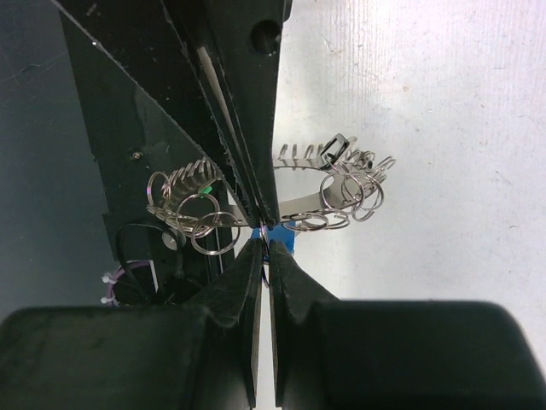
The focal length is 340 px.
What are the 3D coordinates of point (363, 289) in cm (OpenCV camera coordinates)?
(11.1, 10.4, 40.6)

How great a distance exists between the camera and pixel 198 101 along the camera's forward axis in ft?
0.308

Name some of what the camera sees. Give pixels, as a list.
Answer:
- blue key (287, 236)

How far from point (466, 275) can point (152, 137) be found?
1.292ft

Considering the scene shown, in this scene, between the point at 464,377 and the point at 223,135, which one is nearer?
the point at 464,377

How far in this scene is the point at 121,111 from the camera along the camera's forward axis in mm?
376

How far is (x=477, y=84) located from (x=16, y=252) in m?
0.593

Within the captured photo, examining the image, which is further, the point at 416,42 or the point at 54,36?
the point at 54,36

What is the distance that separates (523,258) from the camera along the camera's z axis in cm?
37.1

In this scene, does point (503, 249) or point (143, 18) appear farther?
point (503, 249)

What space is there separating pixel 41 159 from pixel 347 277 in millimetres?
399

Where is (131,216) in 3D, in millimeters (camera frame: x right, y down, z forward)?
(-172, 16, 414)

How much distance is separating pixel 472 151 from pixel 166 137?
328mm

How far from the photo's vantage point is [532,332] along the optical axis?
15.61 inches

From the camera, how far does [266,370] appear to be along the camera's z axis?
0.462 meters

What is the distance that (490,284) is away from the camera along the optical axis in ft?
1.262

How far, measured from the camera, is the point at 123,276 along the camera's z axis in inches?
17.41

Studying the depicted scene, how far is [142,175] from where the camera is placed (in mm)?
396
